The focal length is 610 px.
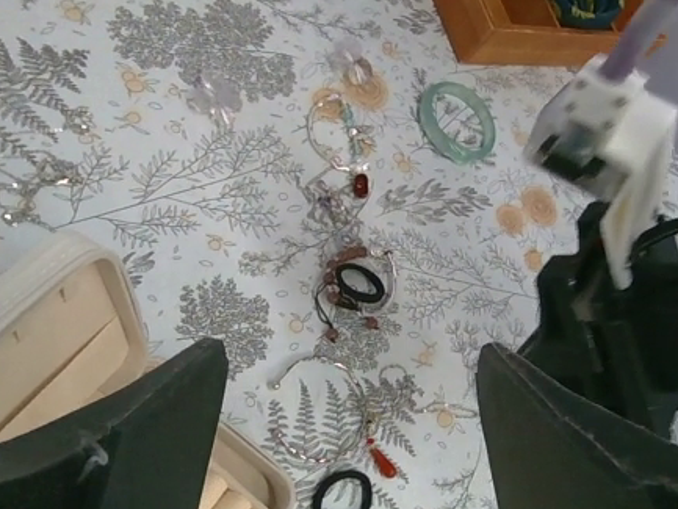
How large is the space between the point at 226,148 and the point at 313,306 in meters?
0.122

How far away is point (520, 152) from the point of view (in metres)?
0.546

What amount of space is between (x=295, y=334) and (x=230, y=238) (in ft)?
0.241

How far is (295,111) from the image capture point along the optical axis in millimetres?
452

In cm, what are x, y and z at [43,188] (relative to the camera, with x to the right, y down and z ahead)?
(-16.9, -3.7, 35.3)

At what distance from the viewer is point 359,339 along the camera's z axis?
406 mm

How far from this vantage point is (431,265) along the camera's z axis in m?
0.455

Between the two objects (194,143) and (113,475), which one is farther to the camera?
(194,143)

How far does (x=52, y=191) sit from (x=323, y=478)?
23.1 centimetres

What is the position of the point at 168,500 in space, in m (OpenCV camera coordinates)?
(-0.031, 0.045, 0.109)

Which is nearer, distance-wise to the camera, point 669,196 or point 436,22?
point 436,22

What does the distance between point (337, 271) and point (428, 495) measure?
0.516 feet

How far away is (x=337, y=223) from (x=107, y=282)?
203mm

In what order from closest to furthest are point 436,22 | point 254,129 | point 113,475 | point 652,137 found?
point 113,475 → point 652,137 → point 254,129 → point 436,22

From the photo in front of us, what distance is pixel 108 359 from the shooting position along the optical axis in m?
0.294

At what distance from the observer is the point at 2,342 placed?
21.3 centimetres

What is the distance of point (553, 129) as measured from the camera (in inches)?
8.67

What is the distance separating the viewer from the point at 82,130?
1.230ft

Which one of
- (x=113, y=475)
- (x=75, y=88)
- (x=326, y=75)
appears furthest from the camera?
(x=326, y=75)

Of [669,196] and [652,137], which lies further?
[669,196]

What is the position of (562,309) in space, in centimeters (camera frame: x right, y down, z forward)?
(9.2, 2.3, 24.6)

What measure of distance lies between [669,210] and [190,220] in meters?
0.495

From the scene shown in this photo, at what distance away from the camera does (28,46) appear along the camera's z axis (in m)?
0.381
